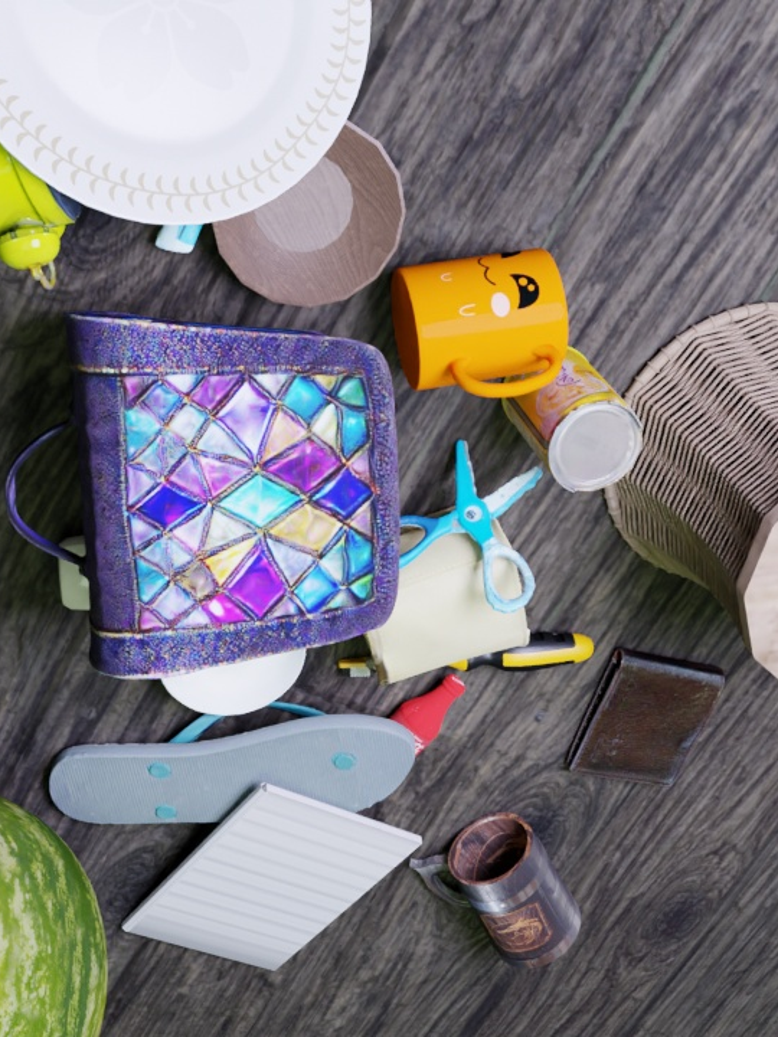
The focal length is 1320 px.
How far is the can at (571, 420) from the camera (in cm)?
87.9
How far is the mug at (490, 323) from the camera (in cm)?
83.1
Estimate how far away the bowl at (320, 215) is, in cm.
80.3
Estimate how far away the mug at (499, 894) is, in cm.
110.4
